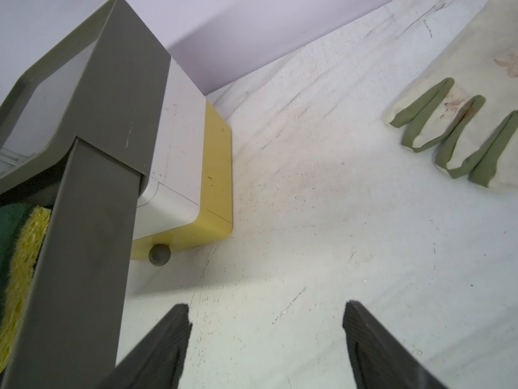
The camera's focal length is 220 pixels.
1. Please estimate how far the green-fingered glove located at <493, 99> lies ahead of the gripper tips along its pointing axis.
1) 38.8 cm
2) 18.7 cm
2
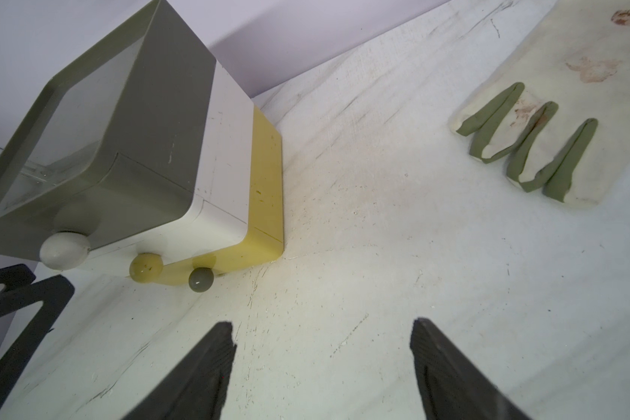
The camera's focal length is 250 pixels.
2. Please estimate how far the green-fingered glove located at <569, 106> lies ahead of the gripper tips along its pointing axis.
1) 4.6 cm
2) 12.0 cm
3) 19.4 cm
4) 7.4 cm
3
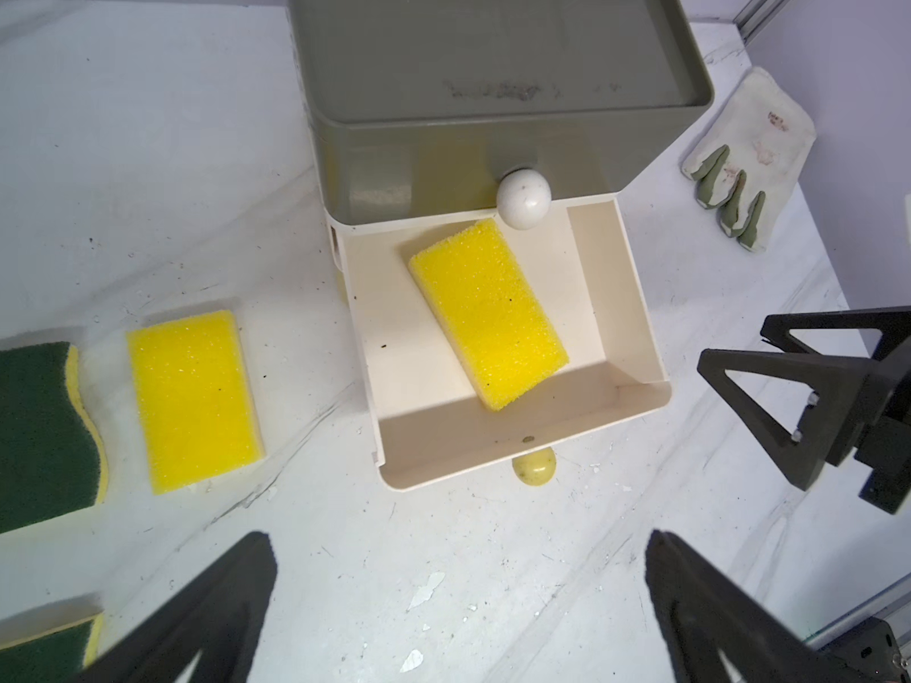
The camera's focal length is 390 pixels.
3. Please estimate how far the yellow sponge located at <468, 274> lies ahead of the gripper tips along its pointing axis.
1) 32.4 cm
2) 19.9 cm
2
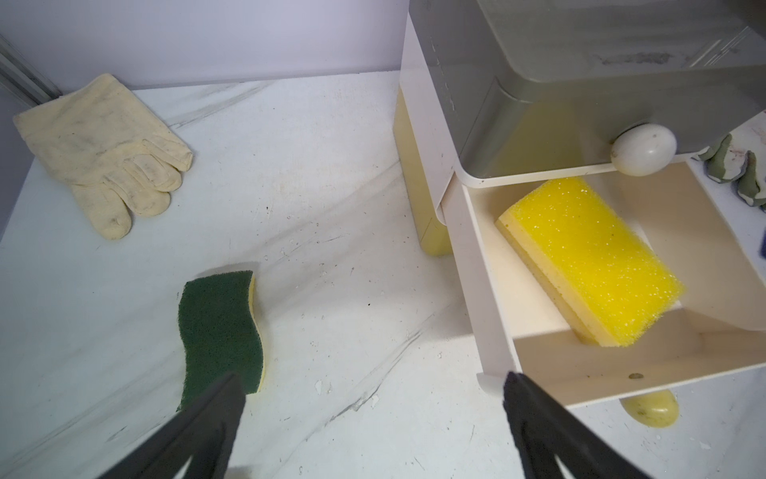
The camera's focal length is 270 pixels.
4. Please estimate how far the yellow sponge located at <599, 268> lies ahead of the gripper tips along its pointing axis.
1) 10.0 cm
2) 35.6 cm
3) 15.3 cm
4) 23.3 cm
1
